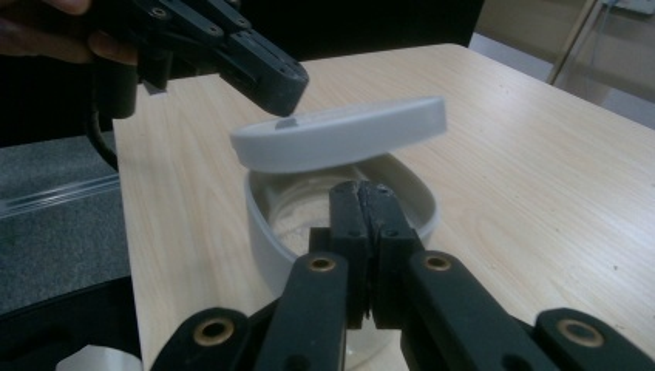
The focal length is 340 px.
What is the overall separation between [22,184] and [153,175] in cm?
125.2

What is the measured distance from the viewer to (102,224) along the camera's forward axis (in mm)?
1054

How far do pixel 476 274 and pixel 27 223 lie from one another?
131.6cm

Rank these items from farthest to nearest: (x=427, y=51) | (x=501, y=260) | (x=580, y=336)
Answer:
1. (x=427, y=51)
2. (x=501, y=260)
3. (x=580, y=336)

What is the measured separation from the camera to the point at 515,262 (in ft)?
0.823

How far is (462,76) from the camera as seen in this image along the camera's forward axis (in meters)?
0.513

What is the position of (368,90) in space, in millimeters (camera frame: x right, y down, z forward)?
(57, -129, 457)

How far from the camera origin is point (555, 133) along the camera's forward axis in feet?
1.319

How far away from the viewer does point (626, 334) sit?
0.212 m

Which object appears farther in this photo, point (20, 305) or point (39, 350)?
point (20, 305)

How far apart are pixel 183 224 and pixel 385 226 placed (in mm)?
220

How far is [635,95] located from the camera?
1.268 metres

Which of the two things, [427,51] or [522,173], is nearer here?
[522,173]

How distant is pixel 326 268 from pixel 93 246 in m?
1.165

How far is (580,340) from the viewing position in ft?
0.171

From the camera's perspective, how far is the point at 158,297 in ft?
0.698

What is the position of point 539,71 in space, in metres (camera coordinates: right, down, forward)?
(0.948, -0.505, 1.484)
